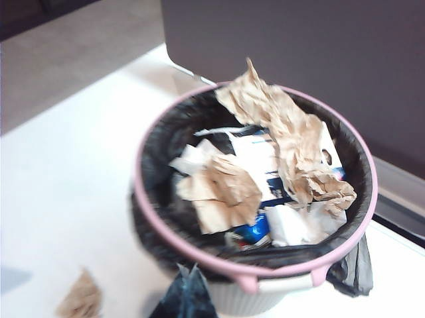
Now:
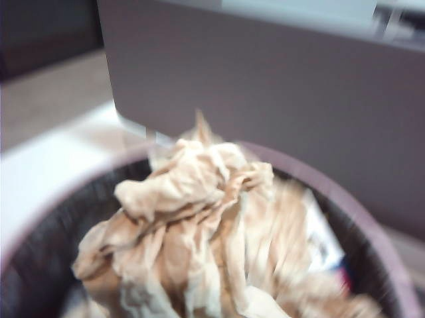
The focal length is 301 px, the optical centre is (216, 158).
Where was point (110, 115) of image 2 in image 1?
[162, 58]
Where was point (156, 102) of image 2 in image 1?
[206, 48]
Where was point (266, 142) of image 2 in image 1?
[300, 89]
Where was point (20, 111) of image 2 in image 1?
[68, 48]
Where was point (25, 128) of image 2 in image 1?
[74, 65]
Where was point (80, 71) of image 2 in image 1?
[121, 10]
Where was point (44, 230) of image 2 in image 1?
[155, 133]
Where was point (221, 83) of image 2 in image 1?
[266, 34]
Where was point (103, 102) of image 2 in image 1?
[143, 43]
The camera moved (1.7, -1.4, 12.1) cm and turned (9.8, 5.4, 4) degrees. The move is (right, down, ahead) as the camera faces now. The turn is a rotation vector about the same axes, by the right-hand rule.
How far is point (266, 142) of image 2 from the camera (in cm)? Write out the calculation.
Same point in image 1: (300, 89)
Lens distortion: small
Without the rotation = (300, 89) rotated by (-9.8, -5.4, -4) degrees = (265, 138)
Shift in y = 138 - 142 = -4 px, too small to triangulate
Depth by eye ≈ 54.7 cm
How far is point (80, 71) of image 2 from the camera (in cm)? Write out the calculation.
Same point in image 1: (121, 10)
Lens distortion: small
Without the rotation = (121, 10) rotated by (-9.8, -5.4, -4) degrees = (88, 73)
Shift in x = 88 - 80 = 8 px, too small to triangulate
Depth by eye ≈ 280.2 cm
